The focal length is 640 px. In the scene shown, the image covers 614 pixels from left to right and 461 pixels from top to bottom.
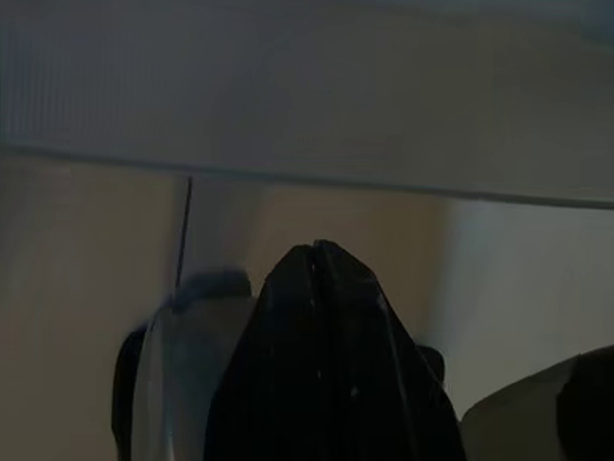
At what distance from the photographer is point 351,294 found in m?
0.08

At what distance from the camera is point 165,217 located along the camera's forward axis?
0.65 m

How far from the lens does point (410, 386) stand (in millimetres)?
73

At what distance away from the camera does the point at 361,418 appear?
0.07 m

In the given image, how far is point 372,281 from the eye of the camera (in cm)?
8.8

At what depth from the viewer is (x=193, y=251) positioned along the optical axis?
0.66 meters

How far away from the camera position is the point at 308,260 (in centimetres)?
9.5

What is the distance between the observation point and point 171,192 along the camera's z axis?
65.0cm

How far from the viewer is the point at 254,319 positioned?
0.09 meters
